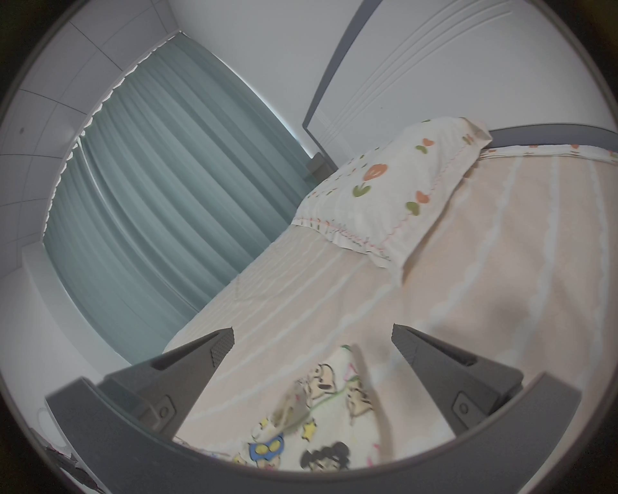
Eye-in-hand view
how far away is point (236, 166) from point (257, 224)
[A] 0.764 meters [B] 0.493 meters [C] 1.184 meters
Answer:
[B]
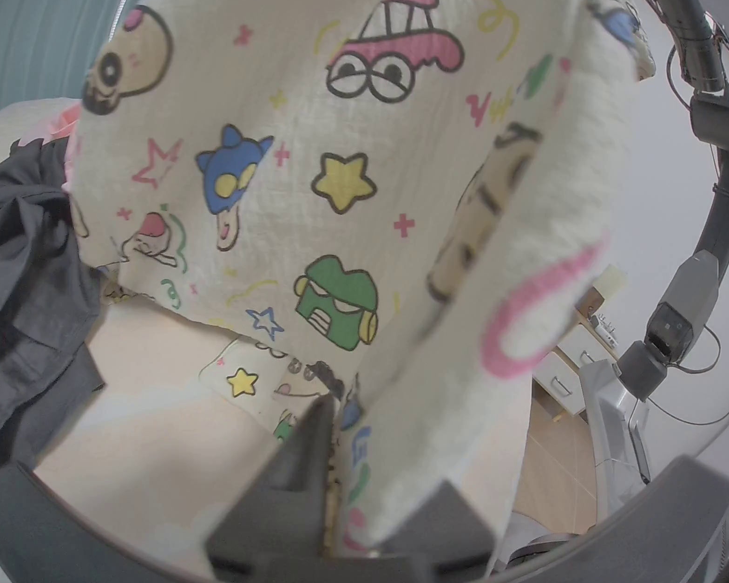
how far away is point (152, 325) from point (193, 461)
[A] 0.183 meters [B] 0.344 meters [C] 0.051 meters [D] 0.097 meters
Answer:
[D]
